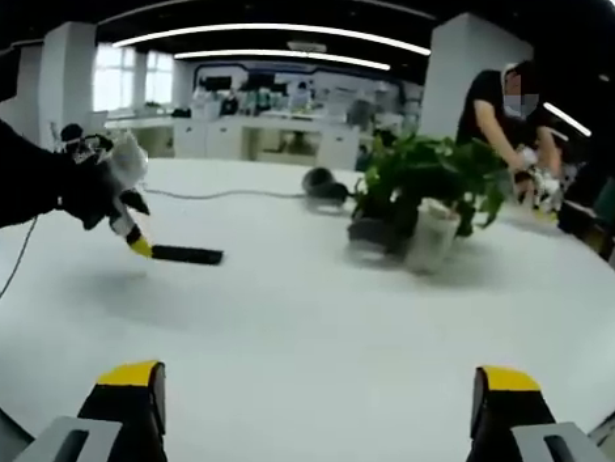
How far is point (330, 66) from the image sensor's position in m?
4.095

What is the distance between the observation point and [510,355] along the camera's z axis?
0.323 metres

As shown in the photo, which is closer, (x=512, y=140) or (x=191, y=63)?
(x=512, y=140)

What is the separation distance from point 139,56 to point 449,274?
5312mm

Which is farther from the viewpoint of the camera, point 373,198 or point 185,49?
point 185,49

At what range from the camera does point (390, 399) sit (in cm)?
27.1

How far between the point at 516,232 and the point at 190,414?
107.3 cm

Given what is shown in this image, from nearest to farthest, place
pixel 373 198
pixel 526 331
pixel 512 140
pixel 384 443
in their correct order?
pixel 384 443 → pixel 526 331 → pixel 373 198 → pixel 512 140

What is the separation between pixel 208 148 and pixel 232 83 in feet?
7.981

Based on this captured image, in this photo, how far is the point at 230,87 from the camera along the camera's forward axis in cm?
416.9

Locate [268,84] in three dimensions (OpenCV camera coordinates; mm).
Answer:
(-654, -2433, 4118)

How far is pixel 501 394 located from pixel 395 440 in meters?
0.232

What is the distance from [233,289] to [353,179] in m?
0.777

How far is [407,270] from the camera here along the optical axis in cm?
52.7

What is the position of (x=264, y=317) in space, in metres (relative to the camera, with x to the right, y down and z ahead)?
(-0.061, 0.123, 0.379)

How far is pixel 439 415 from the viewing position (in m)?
0.246

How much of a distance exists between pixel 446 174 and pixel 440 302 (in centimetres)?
24.4

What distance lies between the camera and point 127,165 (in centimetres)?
32.3

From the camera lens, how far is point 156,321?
33.7 centimetres

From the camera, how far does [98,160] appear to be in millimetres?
298

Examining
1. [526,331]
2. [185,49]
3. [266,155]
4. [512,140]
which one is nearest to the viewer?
[526,331]

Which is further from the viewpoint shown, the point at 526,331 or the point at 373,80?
the point at 373,80

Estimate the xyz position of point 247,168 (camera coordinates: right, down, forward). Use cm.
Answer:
(-23.6, -24.8, 106.1)
